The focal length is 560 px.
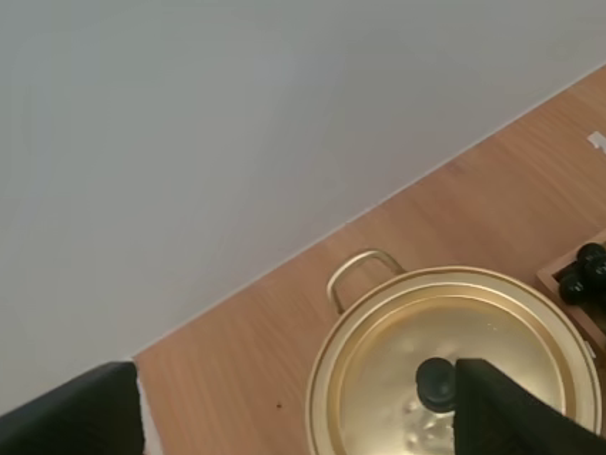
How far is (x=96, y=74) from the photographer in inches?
12.60

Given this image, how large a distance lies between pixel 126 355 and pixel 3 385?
94mm

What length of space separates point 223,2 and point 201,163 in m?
0.111

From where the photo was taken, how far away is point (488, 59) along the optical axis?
0.434 m

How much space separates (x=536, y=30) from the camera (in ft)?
1.426

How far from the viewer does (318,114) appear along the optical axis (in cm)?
40.4

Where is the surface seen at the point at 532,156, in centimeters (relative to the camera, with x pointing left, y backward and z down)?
(-20.1, -47.0, -6.3)

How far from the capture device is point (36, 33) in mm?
294

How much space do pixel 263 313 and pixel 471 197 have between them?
0.205 m

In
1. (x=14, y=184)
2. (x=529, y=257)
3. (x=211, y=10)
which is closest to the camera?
(x=211, y=10)

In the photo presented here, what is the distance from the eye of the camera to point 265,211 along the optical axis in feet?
1.473

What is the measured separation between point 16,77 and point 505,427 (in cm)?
30.5

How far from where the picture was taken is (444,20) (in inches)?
15.42

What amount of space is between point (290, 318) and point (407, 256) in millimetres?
111

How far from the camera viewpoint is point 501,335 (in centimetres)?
32.4

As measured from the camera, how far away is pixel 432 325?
13.51 inches

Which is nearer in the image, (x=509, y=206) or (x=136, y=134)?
(x=136, y=134)

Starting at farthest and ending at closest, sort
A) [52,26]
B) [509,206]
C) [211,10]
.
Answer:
[509,206]
[211,10]
[52,26]

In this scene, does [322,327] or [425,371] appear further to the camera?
[322,327]

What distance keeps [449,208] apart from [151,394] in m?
0.297

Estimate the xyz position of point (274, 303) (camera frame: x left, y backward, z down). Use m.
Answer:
(0.024, -0.481, 0.065)

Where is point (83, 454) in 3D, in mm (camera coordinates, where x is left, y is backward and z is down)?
(37, -96, 38)
